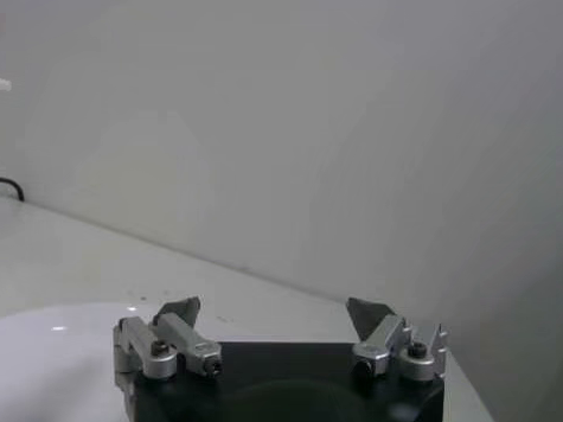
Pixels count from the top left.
farther from lens, pixel (18, 29) or the plate at (27, 363) ... Pixel (18, 29)
further back: pixel (369, 383) or pixel (52, 372) ... Pixel (52, 372)
pixel (49, 360) vs pixel (337, 178) farther ... Pixel (337, 178)
